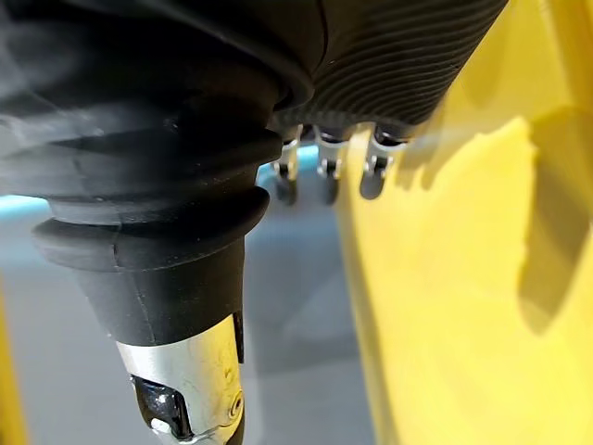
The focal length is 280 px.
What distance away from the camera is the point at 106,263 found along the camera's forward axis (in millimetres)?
63

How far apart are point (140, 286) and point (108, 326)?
0.070 ft

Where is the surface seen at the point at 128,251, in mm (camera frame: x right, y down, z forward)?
(-35, 4, 61)

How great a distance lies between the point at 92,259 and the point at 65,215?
0.037ft

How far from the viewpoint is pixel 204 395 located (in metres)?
0.094

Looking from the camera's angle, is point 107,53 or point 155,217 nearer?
point 107,53

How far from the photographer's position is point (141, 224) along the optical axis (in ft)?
0.201

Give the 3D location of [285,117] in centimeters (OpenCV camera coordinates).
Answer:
(-0.1, -4.1, 9.8)

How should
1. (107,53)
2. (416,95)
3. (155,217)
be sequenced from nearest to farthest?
(107,53) < (155,217) < (416,95)

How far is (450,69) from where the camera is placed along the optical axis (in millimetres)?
82

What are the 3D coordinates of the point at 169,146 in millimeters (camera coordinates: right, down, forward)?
(-22, -16, 51)

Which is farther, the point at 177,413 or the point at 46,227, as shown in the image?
the point at 177,413

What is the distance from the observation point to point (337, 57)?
0.070 m

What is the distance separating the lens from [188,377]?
0.295 feet

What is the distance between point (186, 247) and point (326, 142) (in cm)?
11.4

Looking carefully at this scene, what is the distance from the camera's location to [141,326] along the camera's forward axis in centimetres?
7.8

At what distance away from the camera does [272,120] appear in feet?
0.287

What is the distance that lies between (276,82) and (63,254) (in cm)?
6.2

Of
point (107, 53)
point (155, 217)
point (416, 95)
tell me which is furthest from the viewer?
point (416, 95)

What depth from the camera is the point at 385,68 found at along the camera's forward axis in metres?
0.077

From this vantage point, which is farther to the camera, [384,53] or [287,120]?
[287,120]

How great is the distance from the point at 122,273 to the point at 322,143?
12.2 cm
